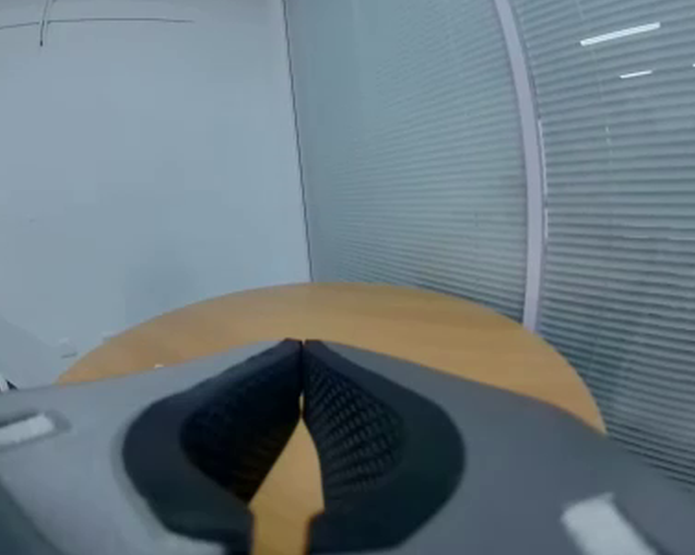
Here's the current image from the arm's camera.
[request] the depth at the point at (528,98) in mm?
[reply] It's 511 mm away.
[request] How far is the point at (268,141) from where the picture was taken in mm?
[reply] It's roughly 1467 mm from the lens.
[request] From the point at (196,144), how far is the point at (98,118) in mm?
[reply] It comes to 556 mm.
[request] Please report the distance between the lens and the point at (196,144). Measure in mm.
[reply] The point at (196,144) sits about 1236 mm away.
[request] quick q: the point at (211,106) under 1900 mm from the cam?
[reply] yep
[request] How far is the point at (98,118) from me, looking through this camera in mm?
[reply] I'd say 903 mm.
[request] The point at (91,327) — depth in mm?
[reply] That's 1140 mm.
